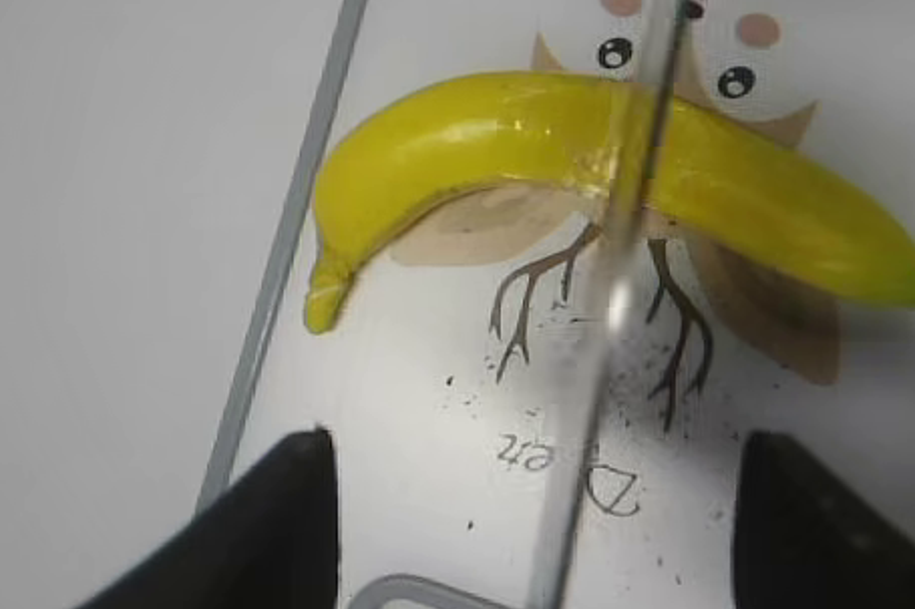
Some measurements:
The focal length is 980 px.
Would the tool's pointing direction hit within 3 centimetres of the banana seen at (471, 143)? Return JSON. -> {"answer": true}
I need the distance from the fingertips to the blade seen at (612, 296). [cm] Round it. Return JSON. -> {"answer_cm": 19}
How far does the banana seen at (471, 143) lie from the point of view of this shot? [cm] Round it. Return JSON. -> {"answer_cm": 28}
